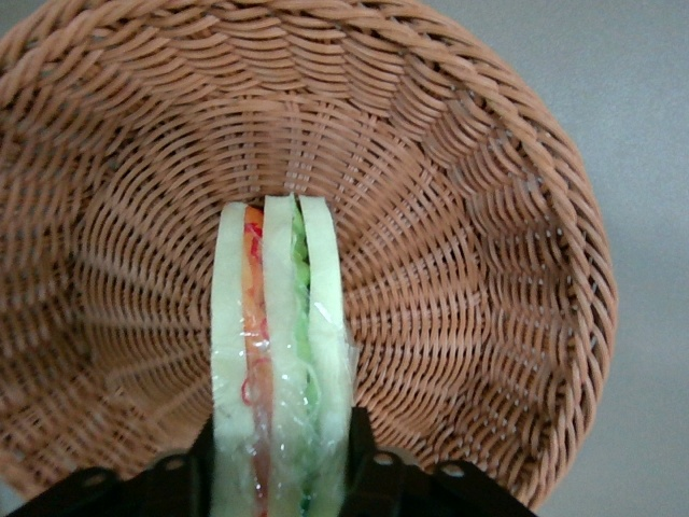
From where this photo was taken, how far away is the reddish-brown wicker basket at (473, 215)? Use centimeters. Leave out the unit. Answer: 19.5
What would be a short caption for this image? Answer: Wrapped sandwich held over a wicker basket
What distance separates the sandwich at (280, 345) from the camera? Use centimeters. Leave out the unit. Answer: 14.4
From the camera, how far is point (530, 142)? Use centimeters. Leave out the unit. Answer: 14.8
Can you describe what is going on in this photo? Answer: A black gripper holds a sandwich in clear plastic wrap over a round brown wicker basket. The basket is otherwise empty and sits on a plain grey surface.
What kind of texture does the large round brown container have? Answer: Woven, with interlaced strands
